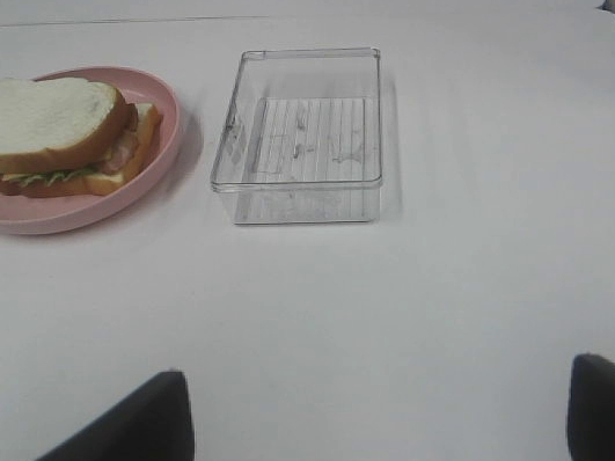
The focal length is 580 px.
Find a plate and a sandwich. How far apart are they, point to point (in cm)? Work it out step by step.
Plate: at (24, 216), depth ≈ 48.4 cm
Sandwich: at (73, 139), depth ≈ 46.6 cm
Offset in the image plane ≈ 7.8 cm
Depth offset = 48.4 - 46.6 = 1.8 cm
Total distance = √(offset in the image plane² + depth offset²) = √(7.8² + 1.8²) = 8.0 cm
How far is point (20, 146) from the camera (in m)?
0.466
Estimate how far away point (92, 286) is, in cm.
44.3
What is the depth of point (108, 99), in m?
0.498
